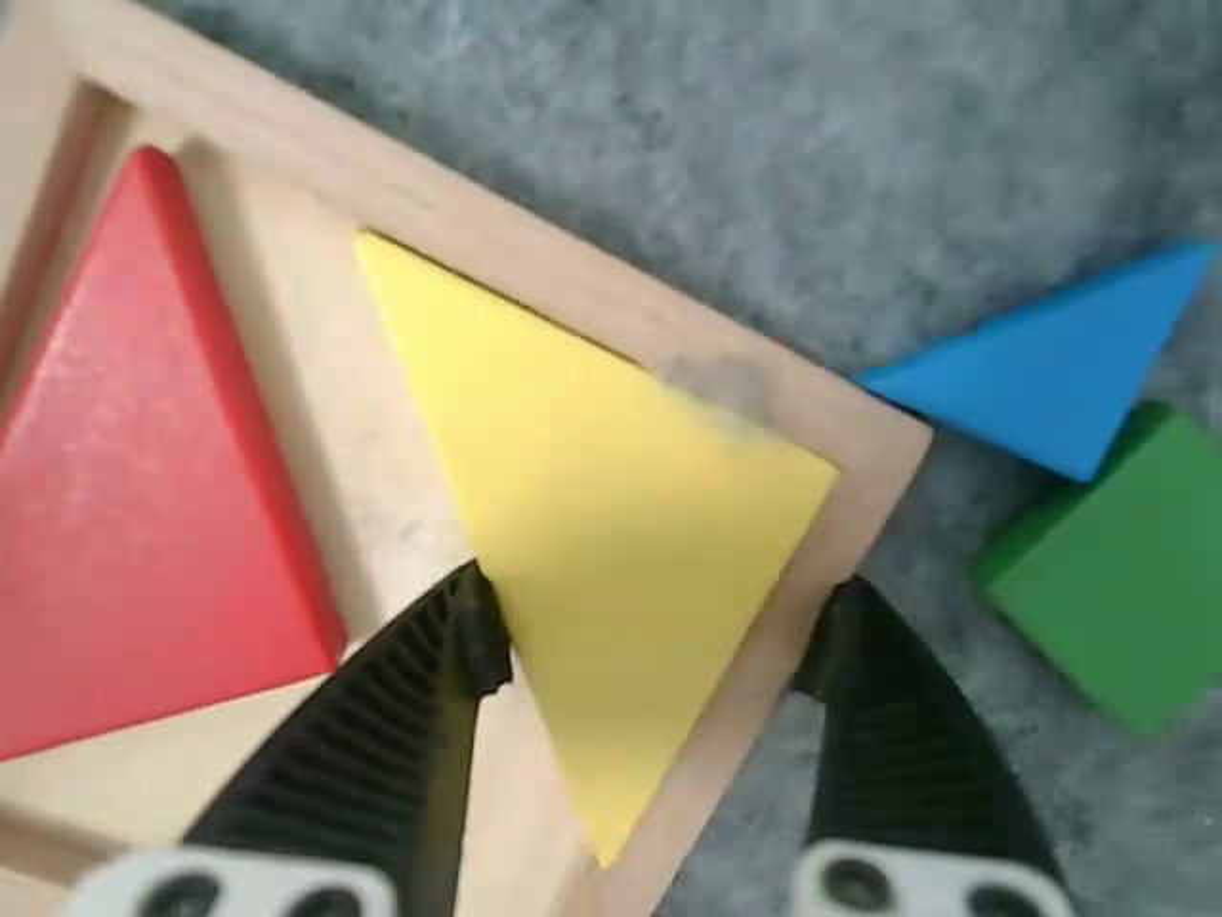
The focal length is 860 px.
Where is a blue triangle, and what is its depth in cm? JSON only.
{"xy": [1051, 373], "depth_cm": 11.2}
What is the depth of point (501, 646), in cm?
11.4
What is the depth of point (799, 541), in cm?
11.9
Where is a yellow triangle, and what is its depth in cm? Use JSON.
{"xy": [611, 478], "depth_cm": 11.6}
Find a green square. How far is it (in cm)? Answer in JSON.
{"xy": [1127, 575], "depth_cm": 12.1}
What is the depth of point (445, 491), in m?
0.12
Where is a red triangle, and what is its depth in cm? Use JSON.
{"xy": [134, 459], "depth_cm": 11.4}
